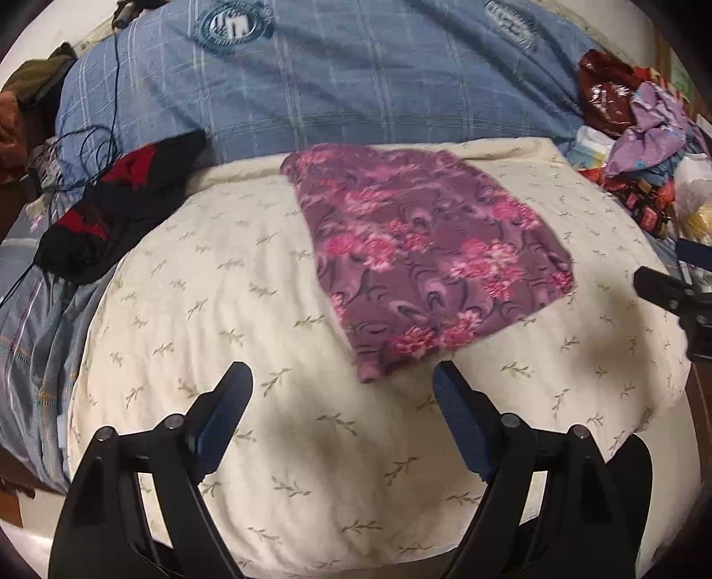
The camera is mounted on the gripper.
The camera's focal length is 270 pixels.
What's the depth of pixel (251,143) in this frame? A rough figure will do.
40 cm.
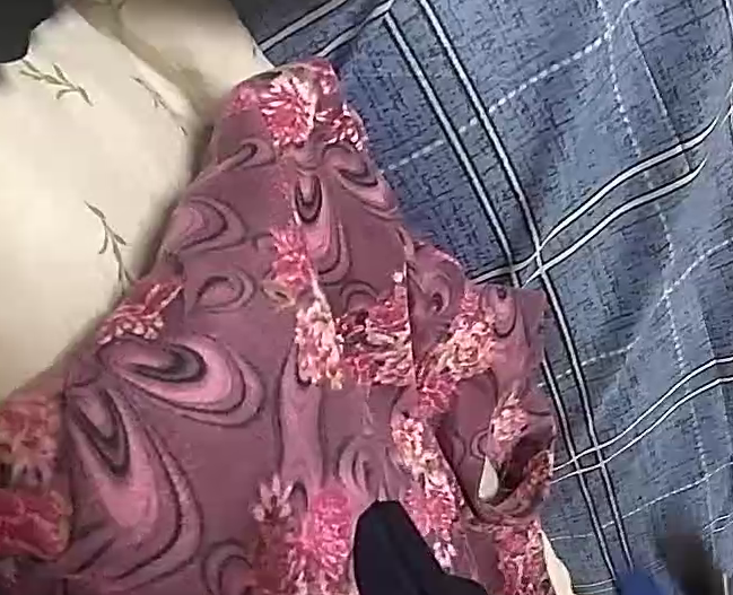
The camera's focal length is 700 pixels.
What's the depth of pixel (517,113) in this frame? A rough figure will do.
28 cm.
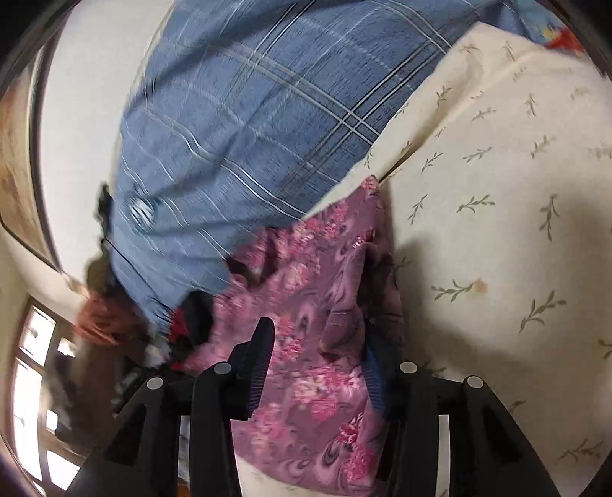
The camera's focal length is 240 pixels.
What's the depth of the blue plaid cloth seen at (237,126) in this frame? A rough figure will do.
26 cm.
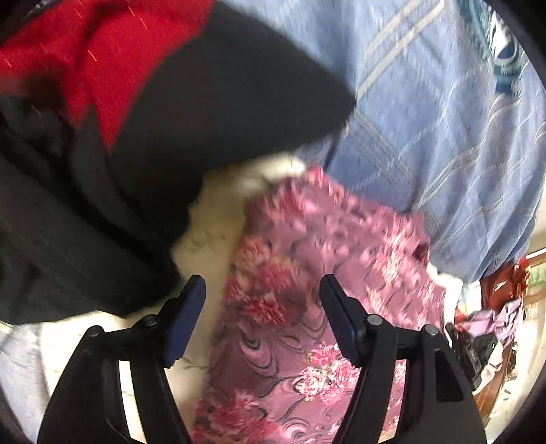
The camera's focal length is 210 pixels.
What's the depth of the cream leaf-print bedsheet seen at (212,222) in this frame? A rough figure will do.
14 cm.
